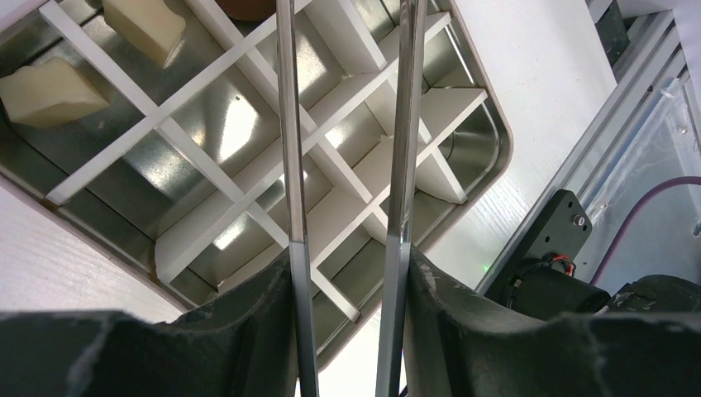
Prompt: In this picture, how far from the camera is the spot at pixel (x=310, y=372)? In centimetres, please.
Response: 11.1 centimetres.

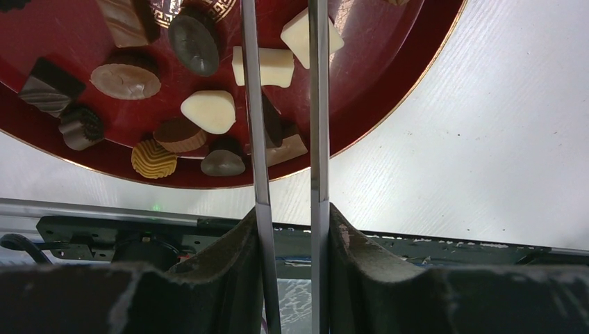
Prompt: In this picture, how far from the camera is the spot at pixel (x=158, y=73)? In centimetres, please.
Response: 18.3 centimetres.

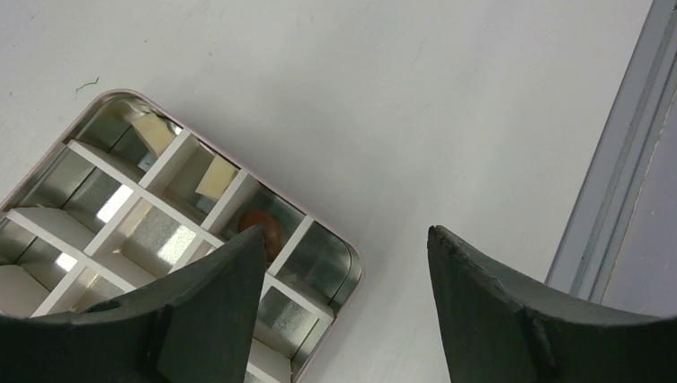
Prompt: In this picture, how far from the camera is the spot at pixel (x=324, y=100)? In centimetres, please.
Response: 29.1 centimetres.

